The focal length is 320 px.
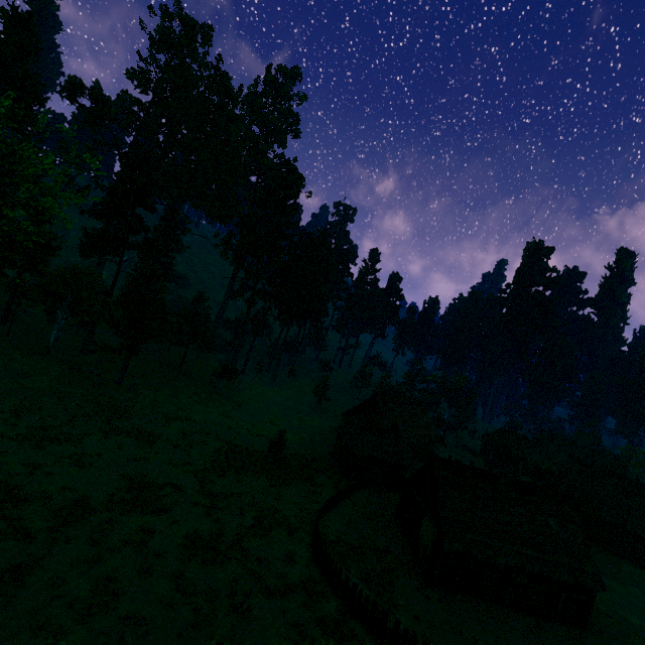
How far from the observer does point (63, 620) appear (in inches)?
493

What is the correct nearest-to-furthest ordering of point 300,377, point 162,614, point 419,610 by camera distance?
point 162,614 → point 419,610 → point 300,377

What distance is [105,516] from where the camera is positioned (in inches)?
739

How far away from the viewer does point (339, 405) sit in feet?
205

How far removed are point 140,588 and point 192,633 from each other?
3388mm

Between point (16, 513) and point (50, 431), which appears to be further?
point (50, 431)

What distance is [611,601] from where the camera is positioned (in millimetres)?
27547

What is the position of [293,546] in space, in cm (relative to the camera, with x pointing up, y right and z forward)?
(-1432, -183, 2059)

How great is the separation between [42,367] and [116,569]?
2574 centimetres

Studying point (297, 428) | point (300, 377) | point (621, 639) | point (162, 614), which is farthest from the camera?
point (300, 377)

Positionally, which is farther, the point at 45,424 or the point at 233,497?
the point at 45,424

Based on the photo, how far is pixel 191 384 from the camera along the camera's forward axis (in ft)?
145

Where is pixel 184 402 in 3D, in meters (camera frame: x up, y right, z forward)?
(-9.83, -16.88, 39.56)

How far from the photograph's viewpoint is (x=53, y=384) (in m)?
31.3

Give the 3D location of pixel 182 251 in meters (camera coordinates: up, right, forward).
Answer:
(13.93, -27.36, 63.22)

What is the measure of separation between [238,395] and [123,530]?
98.8ft

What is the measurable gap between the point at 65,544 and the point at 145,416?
1814cm

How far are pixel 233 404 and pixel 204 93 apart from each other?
55066mm

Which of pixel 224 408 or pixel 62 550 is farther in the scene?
pixel 224 408

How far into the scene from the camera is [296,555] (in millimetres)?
19531

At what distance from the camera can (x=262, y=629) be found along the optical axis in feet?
44.4

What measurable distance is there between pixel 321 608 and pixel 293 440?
23.2 meters

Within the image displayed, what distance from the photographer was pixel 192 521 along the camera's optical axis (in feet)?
67.2
